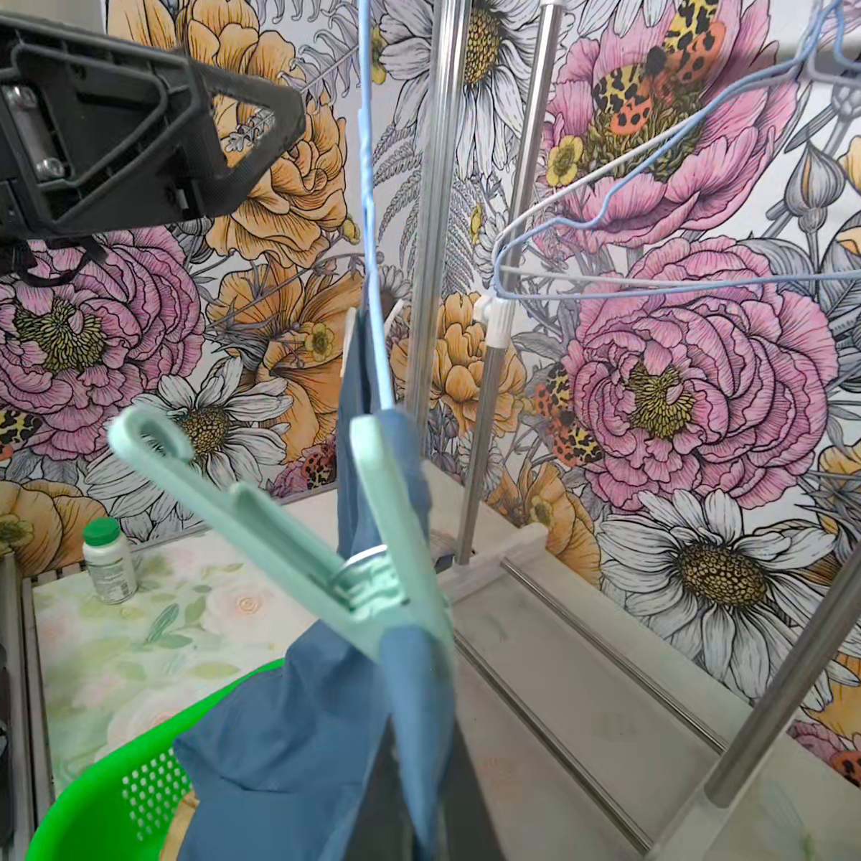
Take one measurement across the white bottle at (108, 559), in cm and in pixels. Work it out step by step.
True span ≈ 11.0 cm
Edges: (100, 519), (117, 602)
Apparent span = √((117 - 100)² + (602 - 519)²) = 85 px
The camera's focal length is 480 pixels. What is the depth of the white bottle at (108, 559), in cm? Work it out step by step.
Depth = focal length × true span / apparent span = 480 × 11.0 / 85 = 62.1 cm
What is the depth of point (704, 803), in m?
0.46
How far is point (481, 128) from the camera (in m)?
0.78
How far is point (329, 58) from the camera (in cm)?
65.9
